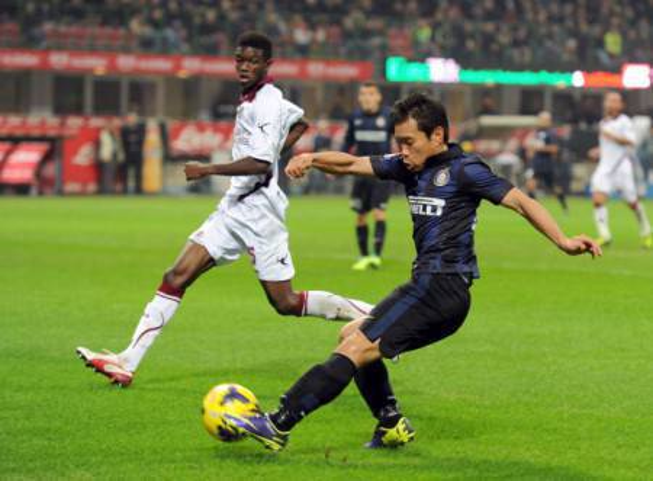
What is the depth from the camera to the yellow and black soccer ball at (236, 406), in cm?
780.9
